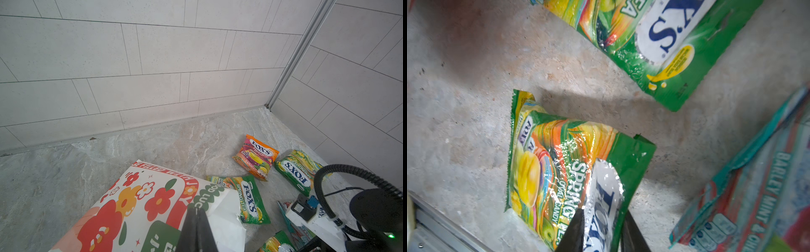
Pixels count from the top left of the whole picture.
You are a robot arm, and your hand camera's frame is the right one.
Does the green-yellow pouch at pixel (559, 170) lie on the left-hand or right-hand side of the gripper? left
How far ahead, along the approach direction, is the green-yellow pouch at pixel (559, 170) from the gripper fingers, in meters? 0.03 m
